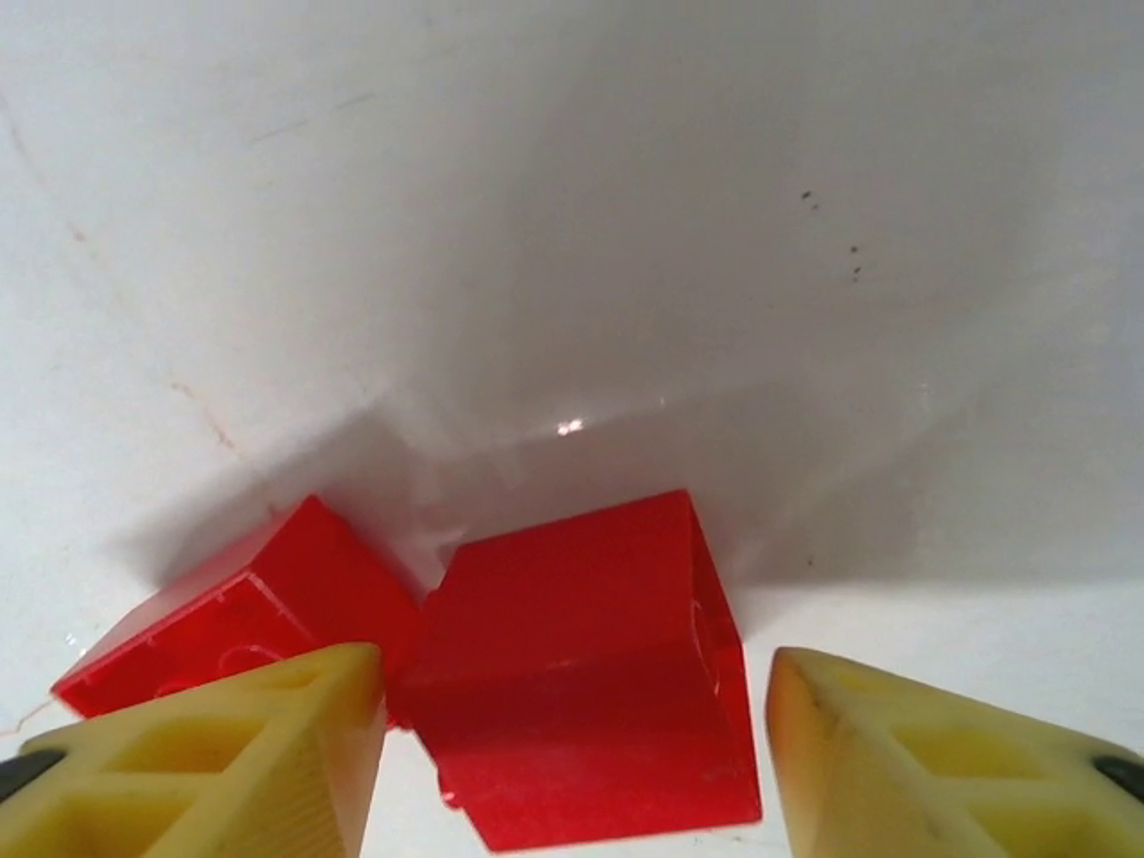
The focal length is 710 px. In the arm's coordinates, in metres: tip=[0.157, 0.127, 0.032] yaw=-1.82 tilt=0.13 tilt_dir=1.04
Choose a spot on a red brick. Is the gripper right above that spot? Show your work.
Red brick: at (592, 671)
Where the gripper would land: (578, 680)
Error right in the image ≈ 0.003 m
Error up in the image ≈ 0.012 m
Image right, in the arm's axes = (cos(yaw), sin(yaw)) = (cos(-1.82), sin(-1.82)) = (-0.247, -0.969)
Image up, in the arm's axes = (-sin(yaw), cos(yaw)) = (0.969, -0.247)
Move = error right · image right + error up · image up = 0.003 · (-0.247, -0.969) + 0.012 · (0.969, -0.247) = (0.011, -0.006) m
New position = tip + move = (0.157, 0.127) + (0.011, -0.006) = (0.168, 0.121) m
Length of the move = √(0.011² + (-0.006)²) = 0.013 m
Lined up (within 0.02 m)? 0.013 < 0.02, so yes
